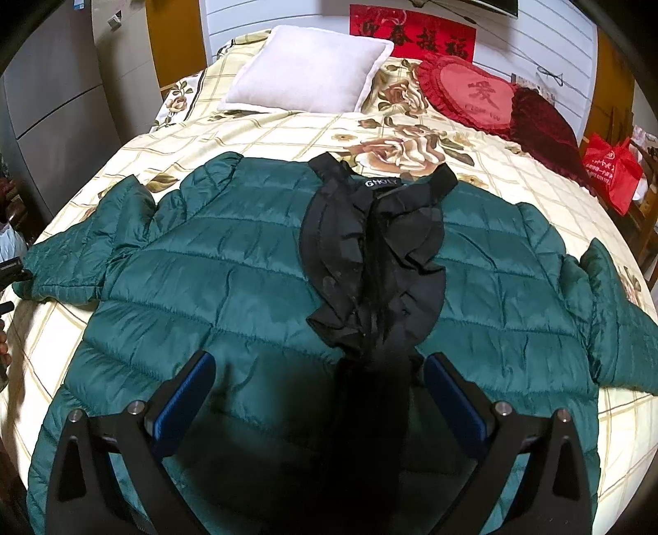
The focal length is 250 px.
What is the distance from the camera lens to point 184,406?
76 millimetres

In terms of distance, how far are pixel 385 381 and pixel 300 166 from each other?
0.785 feet

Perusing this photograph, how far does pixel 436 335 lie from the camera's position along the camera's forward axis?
0.142m

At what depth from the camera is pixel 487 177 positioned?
0.323 meters

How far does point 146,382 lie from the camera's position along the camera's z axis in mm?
120

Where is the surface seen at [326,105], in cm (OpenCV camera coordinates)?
(2.2, -44.4, 52.7)

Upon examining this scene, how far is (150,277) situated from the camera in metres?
0.169

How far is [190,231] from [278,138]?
302 mm

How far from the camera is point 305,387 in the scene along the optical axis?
124mm

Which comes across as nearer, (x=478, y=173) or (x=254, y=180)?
(x=254, y=180)

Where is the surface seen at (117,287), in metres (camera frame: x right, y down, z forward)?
(-0.171, 0.005, 0.164)

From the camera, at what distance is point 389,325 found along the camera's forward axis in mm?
141

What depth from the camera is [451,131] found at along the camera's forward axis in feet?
1.369

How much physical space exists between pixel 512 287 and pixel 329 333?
0.155 metres

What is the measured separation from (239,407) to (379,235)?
0.490 ft

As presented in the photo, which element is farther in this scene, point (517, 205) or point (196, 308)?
point (517, 205)

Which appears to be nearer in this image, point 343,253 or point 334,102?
point 343,253
